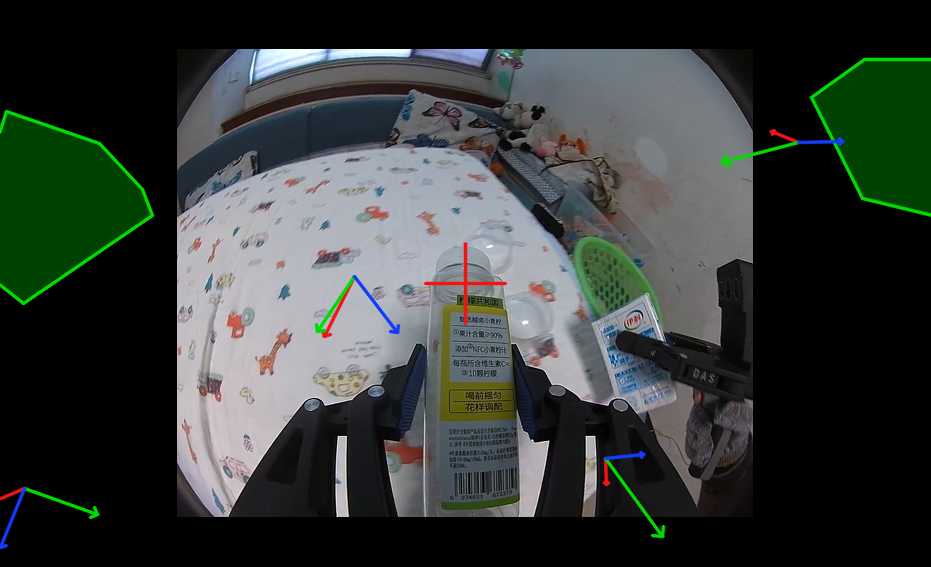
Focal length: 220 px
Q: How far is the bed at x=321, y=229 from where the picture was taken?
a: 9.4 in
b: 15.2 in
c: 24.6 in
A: a: 9.4 in
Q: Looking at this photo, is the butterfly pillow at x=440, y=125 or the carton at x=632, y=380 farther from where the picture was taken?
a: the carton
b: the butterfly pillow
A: b: the butterfly pillow
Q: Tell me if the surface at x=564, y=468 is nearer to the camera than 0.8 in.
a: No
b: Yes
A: a: No
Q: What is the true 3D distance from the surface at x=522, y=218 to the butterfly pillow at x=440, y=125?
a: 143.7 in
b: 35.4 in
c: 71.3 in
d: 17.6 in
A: b: 35.4 in
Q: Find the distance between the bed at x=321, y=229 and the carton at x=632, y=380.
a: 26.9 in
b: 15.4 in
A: b: 15.4 in
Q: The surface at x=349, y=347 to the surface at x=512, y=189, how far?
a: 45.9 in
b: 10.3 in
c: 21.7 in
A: a: 45.9 in
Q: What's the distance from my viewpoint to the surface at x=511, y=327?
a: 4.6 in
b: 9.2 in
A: b: 9.2 in
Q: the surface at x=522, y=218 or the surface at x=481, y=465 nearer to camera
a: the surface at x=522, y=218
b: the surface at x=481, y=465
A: b: the surface at x=481, y=465
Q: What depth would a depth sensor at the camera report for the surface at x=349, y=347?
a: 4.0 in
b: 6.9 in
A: b: 6.9 in
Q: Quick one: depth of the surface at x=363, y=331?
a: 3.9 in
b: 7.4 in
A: b: 7.4 in
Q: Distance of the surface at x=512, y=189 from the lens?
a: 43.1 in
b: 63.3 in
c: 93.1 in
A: a: 43.1 in
